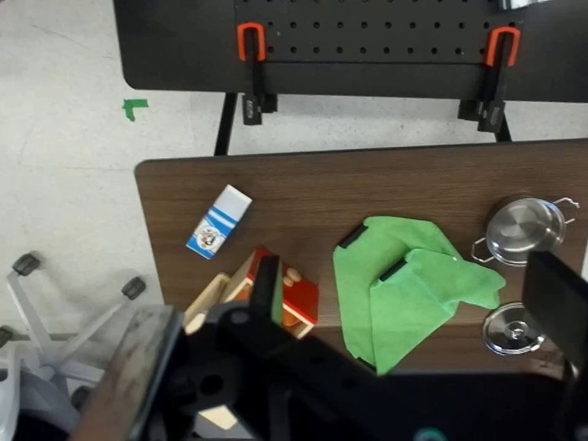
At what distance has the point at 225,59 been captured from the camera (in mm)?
577

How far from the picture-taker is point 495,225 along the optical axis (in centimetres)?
60.0

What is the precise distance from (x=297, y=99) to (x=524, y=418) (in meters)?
1.235

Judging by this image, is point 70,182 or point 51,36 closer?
point 51,36

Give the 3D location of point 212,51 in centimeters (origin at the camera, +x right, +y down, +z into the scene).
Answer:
(-10.2, -21.2, 57.6)

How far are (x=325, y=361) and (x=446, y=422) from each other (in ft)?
0.093

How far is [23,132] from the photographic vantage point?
1.484 m

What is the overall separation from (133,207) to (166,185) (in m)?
0.935

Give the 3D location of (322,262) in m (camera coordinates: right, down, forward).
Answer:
(0.043, 0.063, 0.673)

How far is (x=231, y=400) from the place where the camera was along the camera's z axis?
0.350 feet

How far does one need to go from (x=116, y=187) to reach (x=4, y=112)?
15.35 inches

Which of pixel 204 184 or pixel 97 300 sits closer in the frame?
pixel 204 184

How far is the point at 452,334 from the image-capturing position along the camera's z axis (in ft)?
2.250

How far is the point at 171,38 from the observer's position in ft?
1.897

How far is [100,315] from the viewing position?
5.725 feet

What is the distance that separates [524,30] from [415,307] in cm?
40.0

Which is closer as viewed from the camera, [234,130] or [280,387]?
[280,387]

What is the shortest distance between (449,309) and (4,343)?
1.890 metres

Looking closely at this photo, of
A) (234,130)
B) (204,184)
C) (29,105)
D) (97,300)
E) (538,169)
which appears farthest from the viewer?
(97,300)

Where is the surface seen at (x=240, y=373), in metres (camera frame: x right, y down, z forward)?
(-0.013, 0.037, 0.109)

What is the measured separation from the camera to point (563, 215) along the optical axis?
58.3cm

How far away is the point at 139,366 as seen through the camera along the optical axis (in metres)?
0.097

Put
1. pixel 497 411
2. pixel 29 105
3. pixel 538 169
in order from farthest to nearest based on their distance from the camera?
pixel 29 105
pixel 538 169
pixel 497 411
